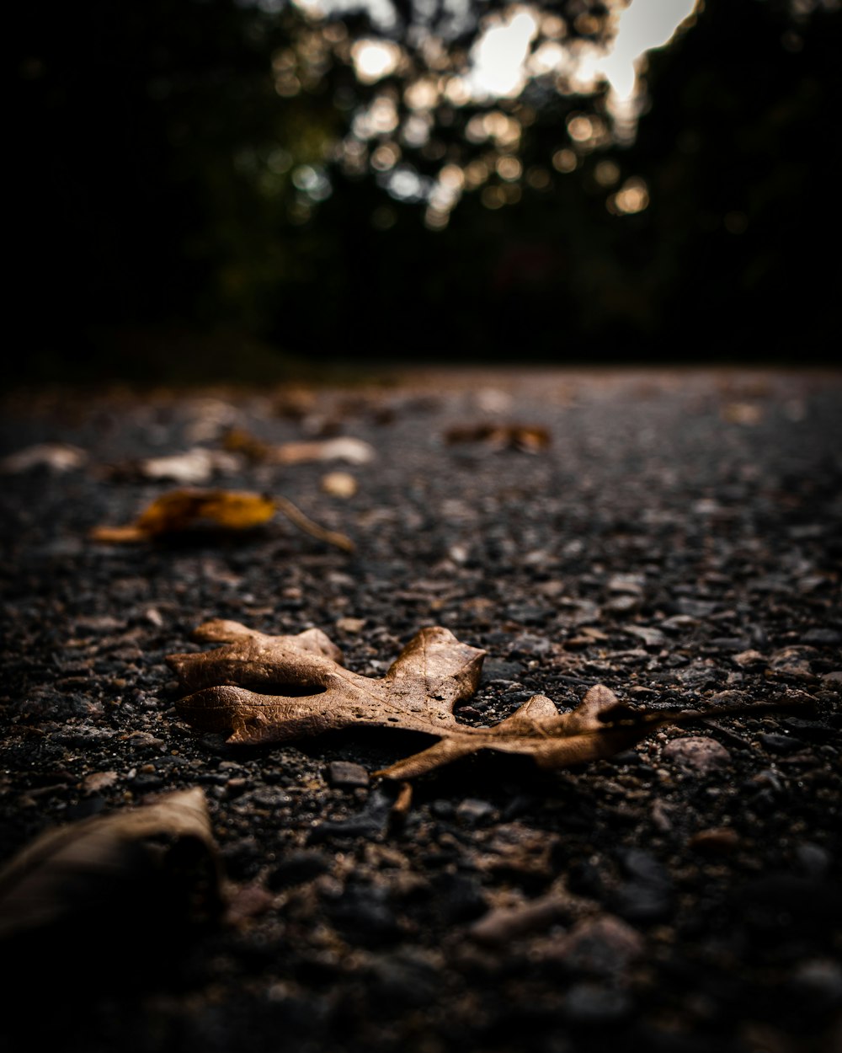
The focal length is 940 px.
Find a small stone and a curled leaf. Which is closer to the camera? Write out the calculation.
Small stone: pixel (598, 946), depth: about 15.0 cm
Curled leaf: pixel (399, 700), depth: about 20.4 cm
Comparison: 15.0 < 20.4
Closer to the camera: small stone
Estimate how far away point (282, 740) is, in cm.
19.5
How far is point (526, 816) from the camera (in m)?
0.176
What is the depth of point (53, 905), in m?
0.144
